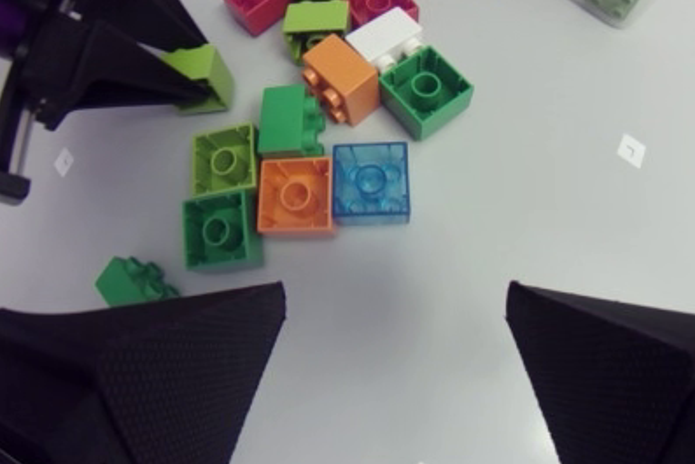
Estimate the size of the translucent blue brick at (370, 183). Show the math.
Physical size: about 3.4 cm
Endpoints: (369, 145), (372, 224)
Size in pixels = sqrt((372 - 369)^2 + (224 - 145)^2) = 79 px
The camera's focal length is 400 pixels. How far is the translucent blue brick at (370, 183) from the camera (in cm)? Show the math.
Depth = focal length * physical size / size in pixels = 400 * 3.4 / 79 = 17.2 cm
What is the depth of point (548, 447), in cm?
14.8
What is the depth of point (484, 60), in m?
0.20
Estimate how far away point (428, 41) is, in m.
0.21
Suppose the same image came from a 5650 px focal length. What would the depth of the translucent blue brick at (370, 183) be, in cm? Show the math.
Depth = focal length * physical size / size in pixels = 5650 * 3.4 / 79 = 243.2 cm
